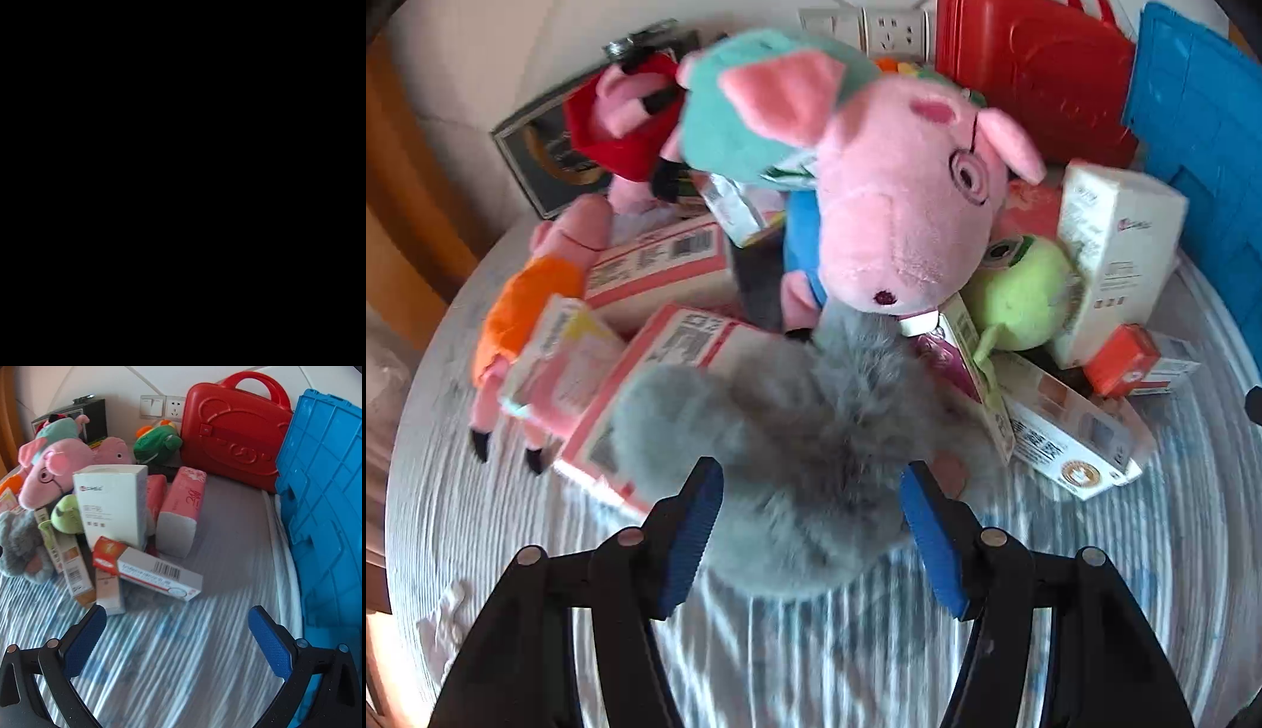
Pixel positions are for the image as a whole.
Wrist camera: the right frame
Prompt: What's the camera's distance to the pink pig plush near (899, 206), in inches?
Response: It's about 4.2 inches away.

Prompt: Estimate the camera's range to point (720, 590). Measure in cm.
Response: Looks like 15.5 centimeters.

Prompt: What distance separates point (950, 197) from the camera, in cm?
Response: I'd estimate 10.7 centimeters.

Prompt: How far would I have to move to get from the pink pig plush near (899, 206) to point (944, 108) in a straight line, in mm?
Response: ~48 millimeters

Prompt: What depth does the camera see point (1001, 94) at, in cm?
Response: Maybe 27.7 centimeters.

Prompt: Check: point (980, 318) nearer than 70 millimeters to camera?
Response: no

